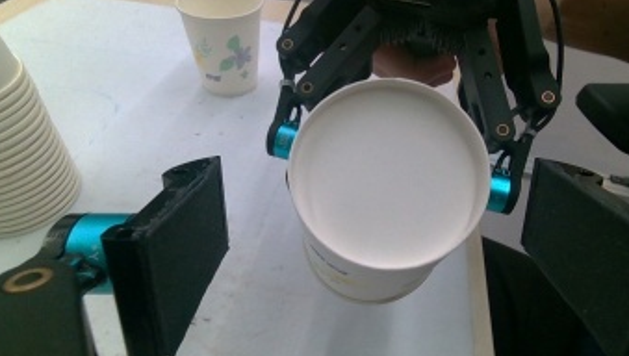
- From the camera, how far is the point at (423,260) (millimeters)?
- Maybe 121 mm.
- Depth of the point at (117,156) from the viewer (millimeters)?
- It's roughly 325 mm from the lens.
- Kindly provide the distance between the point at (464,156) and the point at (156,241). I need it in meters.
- That's roughly 0.099 m.
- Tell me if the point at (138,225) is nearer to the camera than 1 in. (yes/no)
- no
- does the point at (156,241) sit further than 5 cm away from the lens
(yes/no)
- yes
